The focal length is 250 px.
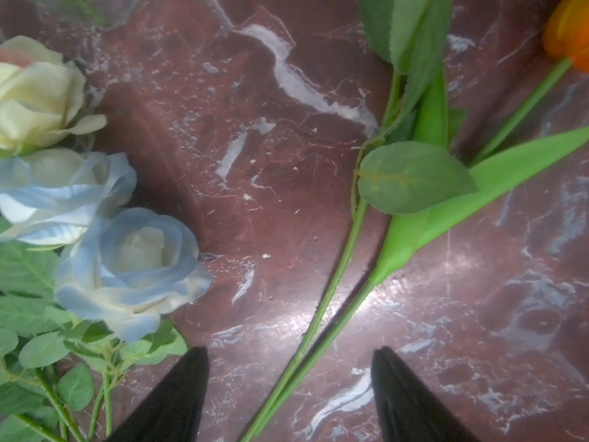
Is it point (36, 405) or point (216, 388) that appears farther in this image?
point (36, 405)

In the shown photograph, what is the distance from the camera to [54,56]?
0.505 feet

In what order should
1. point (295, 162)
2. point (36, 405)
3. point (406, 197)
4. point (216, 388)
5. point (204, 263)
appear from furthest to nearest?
1. point (36, 405)
2. point (216, 388)
3. point (204, 263)
4. point (295, 162)
5. point (406, 197)

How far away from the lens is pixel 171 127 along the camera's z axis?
16.3 cm

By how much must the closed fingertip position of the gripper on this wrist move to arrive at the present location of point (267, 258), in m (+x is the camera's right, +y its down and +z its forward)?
(-0.017, -0.025, 0.077)

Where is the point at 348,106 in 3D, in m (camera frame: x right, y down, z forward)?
(0.030, -0.061, 0.142)

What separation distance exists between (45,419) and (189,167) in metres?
0.28

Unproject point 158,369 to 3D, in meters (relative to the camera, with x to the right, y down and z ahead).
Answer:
(-0.122, 0.123, 0.219)

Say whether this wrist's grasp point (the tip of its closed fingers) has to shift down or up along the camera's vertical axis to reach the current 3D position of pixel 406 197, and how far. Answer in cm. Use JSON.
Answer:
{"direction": "up", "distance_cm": 6.0}

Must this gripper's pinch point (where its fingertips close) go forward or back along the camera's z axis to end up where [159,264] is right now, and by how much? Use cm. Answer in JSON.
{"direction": "forward", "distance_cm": 4.5}

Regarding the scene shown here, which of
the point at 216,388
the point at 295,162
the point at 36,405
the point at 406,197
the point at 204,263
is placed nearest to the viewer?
the point at 406,197

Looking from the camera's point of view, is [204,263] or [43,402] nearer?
[204,263]

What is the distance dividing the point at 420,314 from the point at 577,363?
89 millimetres

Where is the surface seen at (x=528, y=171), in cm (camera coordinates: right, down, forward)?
(10.6, -2.1, 11.6)

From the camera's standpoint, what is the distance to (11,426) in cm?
22.8

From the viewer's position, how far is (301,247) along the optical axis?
16.7 centimetres

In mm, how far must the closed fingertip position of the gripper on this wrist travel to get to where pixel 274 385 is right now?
127

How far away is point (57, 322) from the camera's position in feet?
0.56

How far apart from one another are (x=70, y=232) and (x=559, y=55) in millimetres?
256

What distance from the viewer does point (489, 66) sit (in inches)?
4.95

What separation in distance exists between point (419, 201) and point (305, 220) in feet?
0.22

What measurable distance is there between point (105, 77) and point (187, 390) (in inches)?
7.44

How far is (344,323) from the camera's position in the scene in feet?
0.55

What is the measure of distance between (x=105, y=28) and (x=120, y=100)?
40mm

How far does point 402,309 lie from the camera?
6.48 inches

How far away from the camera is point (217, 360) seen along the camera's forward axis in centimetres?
20.4

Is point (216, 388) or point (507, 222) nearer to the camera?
point (507, 222)
